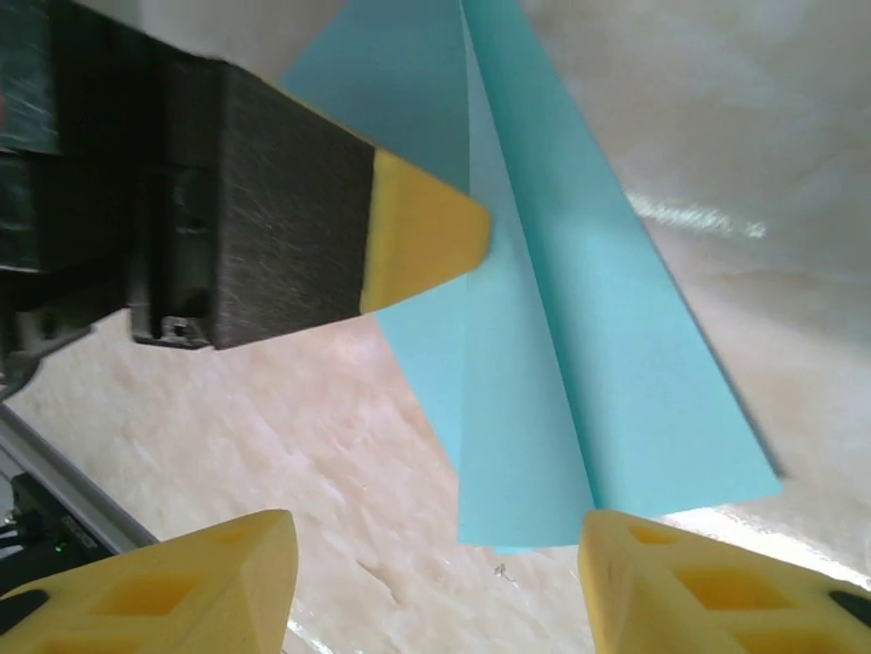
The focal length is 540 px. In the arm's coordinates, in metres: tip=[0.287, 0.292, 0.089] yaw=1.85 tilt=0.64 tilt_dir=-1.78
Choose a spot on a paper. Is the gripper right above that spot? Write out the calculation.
Paper: at (561, 367)
Going straight down, the gripper lands at: (586, 410)
Gap right in the picture ≈ -0.008 m
Gap up in the picture ≈ 0.013 m
Picture right, in the arm's axes = (cos(yaw), sin(yaw)) = (cos(1.85), sin(1.85)) = (-0.276, 0.961)
Picture up, in the arm's axes = (-sin(yaw), cos(yaw)) = (-0.961, -0.276)
Move = gap right * picture right + gap up * picture up = -0.008 * (-0.276, 0.961) + 0.013 * (-0.961, -0.276) = (-0.010, -0.011) m
Target = tip + move = (0.287, 0.292) + (-0.010, -0.011) = (0.277, 0.281) m
Length of the move = sqrt((-0.010)^2 + (-0.011)^2) = 0.015 m
Lined up (within 0.02 m)? 0.015 < 0.02, so yes
